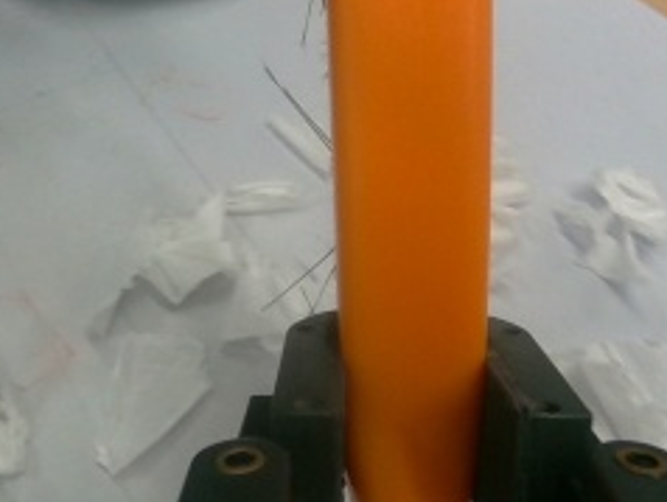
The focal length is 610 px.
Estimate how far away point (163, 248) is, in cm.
24.8
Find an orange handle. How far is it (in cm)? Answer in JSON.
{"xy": [410, 40], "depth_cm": 7.8}
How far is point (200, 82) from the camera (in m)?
0.319
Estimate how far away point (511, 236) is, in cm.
27.0
